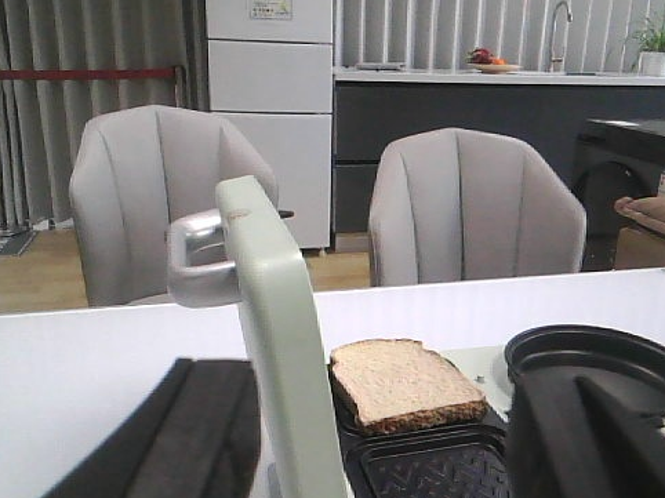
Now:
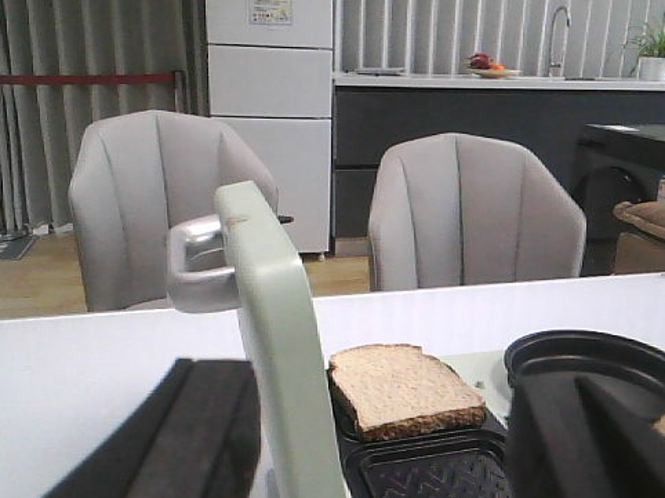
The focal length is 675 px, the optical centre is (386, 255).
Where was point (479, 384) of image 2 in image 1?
[479, 378]
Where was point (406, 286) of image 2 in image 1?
[406, 281]
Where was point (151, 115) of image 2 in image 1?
[151, 110]
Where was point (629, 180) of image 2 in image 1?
[630, 175]
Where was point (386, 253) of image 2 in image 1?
[387, 248]
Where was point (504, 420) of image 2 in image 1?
[504, 414]
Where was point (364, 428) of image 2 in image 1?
[365, 422]
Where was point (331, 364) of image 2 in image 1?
[332, 359]
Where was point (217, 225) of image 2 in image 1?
[217, 220]
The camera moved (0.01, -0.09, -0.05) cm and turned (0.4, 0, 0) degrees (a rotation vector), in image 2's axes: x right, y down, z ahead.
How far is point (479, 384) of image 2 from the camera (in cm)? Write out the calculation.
Same point in image 1: (479, 378)
Lens distortion: small
Without the rotation = (479, 378) rotated by (-0.4, 0, 0) degrees = (479, 383)
Disparity in y = 383 − 384 = -1 px, too small to triangulate
Depth by eye ≈ 59.6 cm
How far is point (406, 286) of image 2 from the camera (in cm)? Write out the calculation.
Same point in image 1: (406, 281)
Lens distortion: small
Without the rotation = (406, 281) rotated by (-0.4, 0, 0) degrees = (406, 286)
Disparity in x = 406 − 406 = 0 px, too small to triangulate
Depth by eye ≈ 141.1 cm
